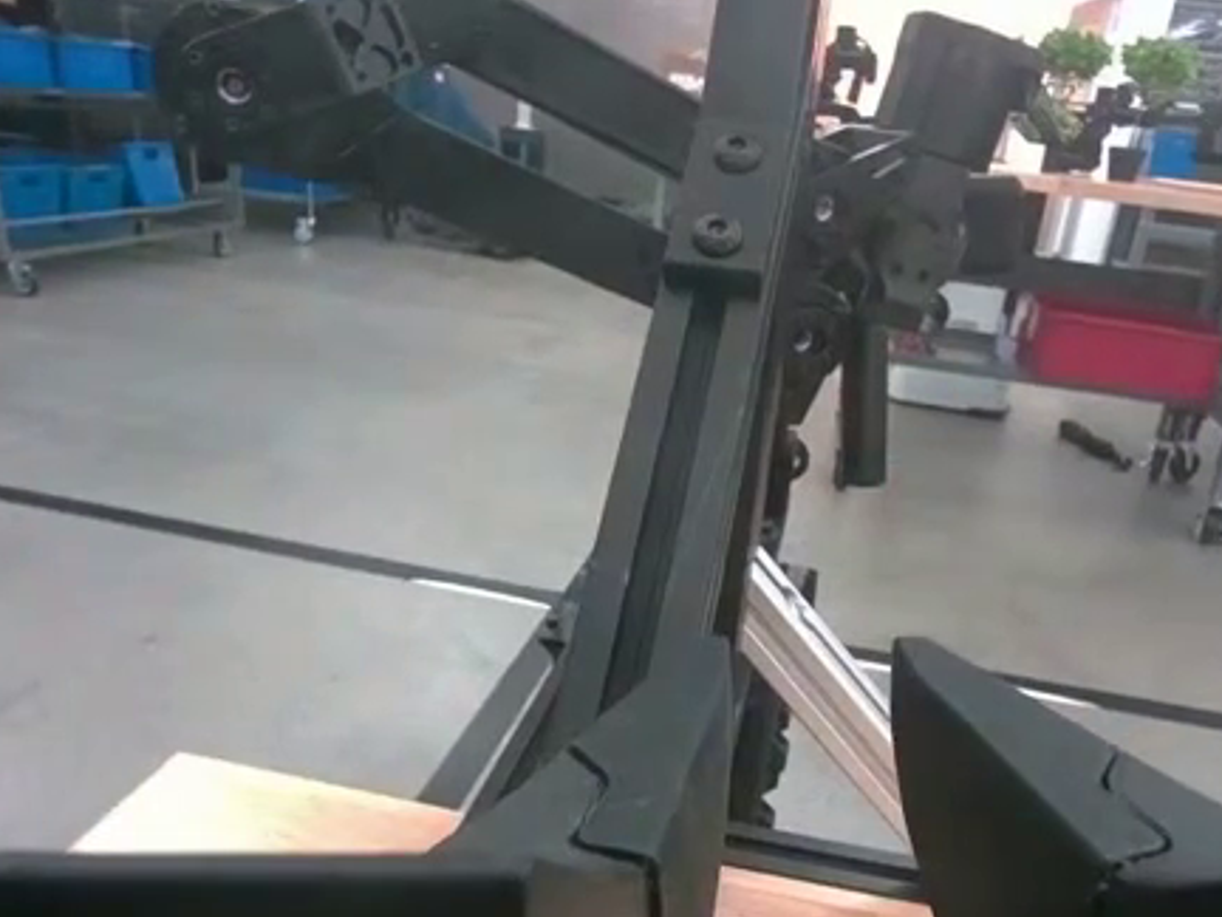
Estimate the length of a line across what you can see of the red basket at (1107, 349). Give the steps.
Physical size ≈ 24.2 cm
Edges: (1115, 391), (1129, 310)
Apparent size = sqrt((1129 - 1115)^2 + (391 - 310)^2) = 82 px
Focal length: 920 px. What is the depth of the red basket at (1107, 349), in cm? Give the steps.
Distance from the camera = focal length * physical size / apparent size = 920 * 24.2 / 82 = 271.5 cm
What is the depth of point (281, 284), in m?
4.692
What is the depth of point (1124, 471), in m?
3.408
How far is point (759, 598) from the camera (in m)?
0.262
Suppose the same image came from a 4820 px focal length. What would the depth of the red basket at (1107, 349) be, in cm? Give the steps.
Distance from the camera = focal length * physical size / apparent size = 4820 * 24.2 / 82 = 1422.5 cm
